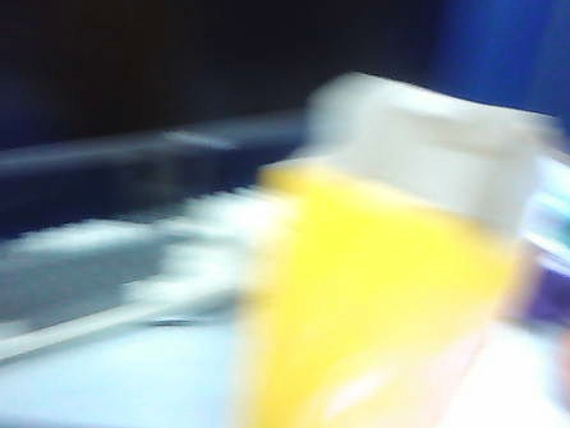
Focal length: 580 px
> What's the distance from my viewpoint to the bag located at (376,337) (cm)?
Approximately 23 cm
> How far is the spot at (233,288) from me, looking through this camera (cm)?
Approximately 58 cm
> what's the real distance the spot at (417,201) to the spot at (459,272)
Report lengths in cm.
Approximately 16 cm
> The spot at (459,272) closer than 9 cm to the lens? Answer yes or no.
No
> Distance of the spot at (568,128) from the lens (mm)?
Approximately 946 mm
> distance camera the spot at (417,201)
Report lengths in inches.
Approximately 14 in
